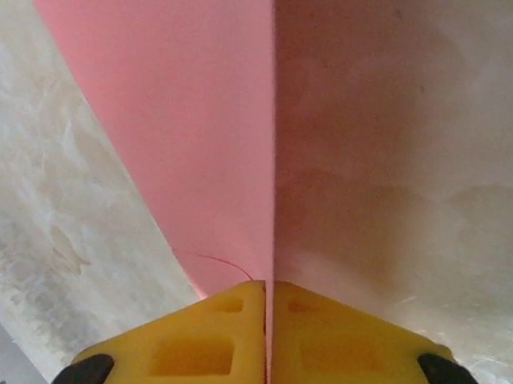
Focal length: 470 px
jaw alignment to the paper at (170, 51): left by 2.0 cm / up by 4.4 cm
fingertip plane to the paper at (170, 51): 2.8 cm
